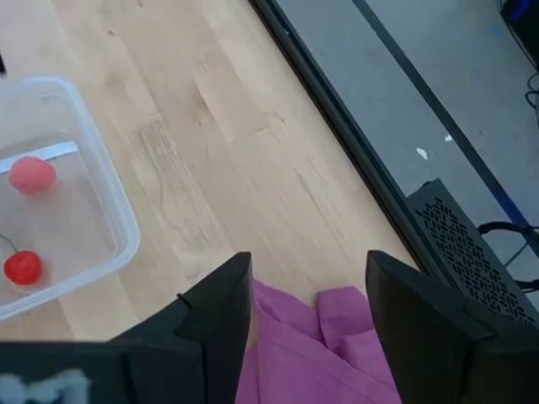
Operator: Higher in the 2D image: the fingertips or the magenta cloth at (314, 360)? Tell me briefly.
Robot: The fingertips are higher in the 2D image.
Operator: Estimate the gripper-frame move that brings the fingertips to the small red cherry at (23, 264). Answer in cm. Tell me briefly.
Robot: Shift 19.5 centimetres left, 7.8 centimetres down and 13.6 centimetres forward.
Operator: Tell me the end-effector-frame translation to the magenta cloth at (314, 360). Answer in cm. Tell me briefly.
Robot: Go 2.0 centimetres right, 15.0 centimetres down and 11.8 centimetres forward.
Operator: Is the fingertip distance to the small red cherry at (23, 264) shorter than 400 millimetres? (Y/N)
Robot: Y
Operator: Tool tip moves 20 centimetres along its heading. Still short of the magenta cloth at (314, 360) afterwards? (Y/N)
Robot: N
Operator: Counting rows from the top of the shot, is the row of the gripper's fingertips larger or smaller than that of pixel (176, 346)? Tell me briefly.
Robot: The row number is smaller for the gripper's fingertips.
